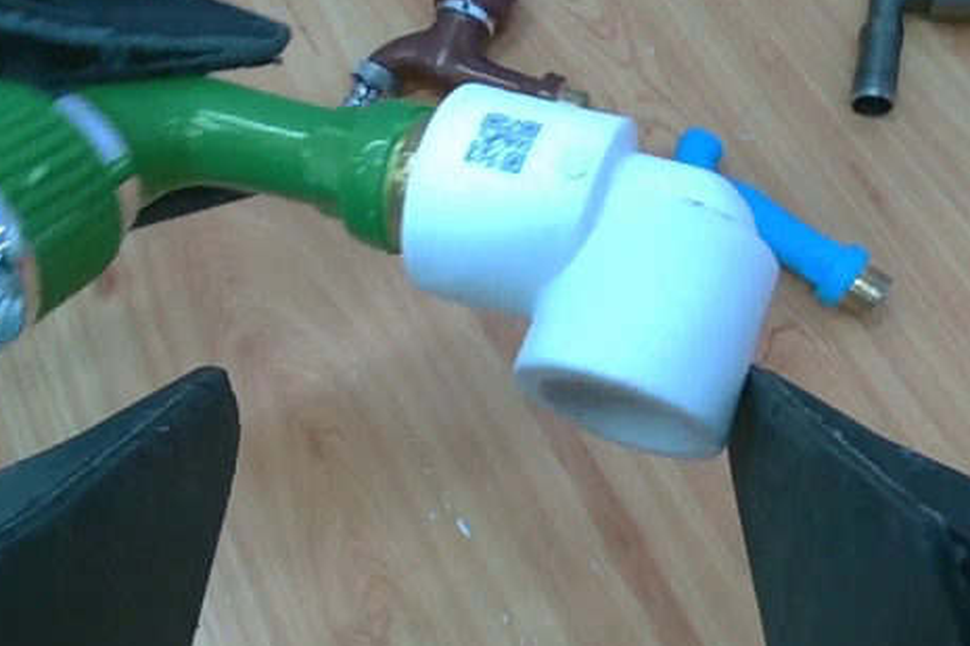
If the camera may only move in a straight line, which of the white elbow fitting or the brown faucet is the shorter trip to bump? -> the white elbow fitting
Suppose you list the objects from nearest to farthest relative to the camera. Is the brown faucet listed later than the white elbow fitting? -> yes
